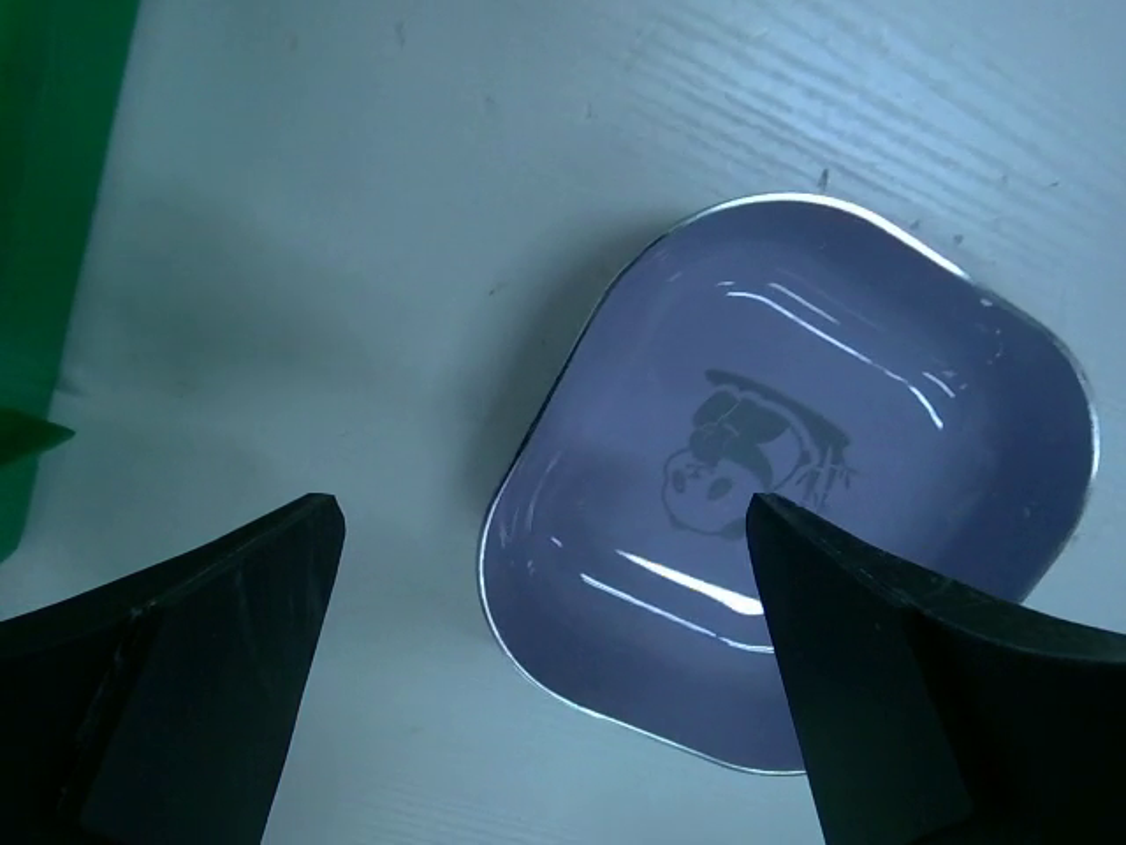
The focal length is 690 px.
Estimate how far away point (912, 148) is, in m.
0.182
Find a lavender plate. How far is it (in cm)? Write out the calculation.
Pixel: (787, 347)
Edge pixels: (646, 733), (933, 254)
Apparent size = √((933 - 646)² + (733 - 254)²) = 558 px
Real size ≈ 14.4 cm
Distance from the camera = focal length × real size / apparent size = 690 × 14.4 / 558 = 17.8 cm
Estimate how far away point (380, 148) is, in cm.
17.1
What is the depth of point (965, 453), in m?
0.202
